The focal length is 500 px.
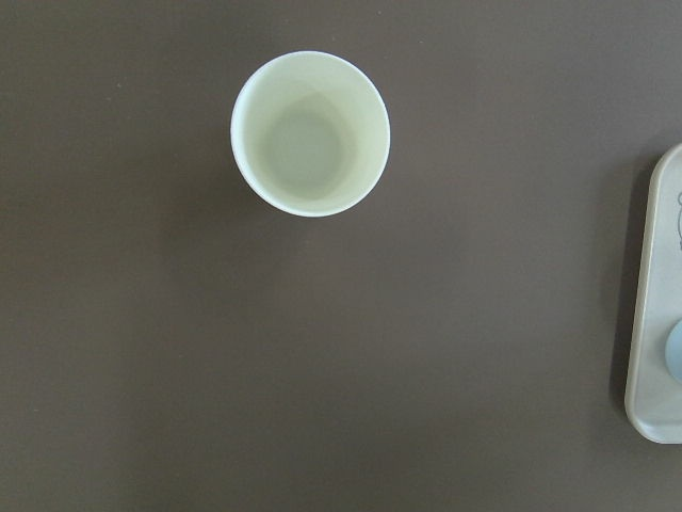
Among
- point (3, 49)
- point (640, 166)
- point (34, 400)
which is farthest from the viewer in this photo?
point (640, 166)

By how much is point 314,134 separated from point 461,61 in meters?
0.108

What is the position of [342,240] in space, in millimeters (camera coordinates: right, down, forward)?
(1, -12, 326)

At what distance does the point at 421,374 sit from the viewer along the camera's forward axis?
0.344 metres

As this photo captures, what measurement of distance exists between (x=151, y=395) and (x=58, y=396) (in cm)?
5.7

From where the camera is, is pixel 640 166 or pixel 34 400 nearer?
pixel 34 400

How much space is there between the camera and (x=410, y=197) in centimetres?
32.8

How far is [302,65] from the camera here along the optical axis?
0.797ft

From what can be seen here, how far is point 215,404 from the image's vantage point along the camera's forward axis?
0.327m

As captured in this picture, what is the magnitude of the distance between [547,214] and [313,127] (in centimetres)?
17.0

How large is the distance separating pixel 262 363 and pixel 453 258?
14.6cm

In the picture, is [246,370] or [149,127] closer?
[149,127]

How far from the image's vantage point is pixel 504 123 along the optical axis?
33.1 cm

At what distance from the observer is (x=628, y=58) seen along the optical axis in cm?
33.7

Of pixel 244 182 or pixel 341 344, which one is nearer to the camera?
pixel 244 182

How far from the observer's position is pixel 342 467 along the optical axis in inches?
13.54

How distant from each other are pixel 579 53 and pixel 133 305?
0.336 meters

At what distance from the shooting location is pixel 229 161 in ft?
1.019

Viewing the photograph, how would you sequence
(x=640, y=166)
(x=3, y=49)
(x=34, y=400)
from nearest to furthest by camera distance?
(x=3, y=49)
(x=34, y=400)
(x=640, y=166)

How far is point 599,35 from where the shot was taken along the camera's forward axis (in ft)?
1.090

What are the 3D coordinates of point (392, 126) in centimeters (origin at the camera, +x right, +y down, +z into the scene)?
(3.3, -8.6, 32.1)

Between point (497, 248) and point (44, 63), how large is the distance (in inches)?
12.04

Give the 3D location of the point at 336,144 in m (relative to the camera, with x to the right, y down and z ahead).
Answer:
(-0.003, -0.073, 0.317)
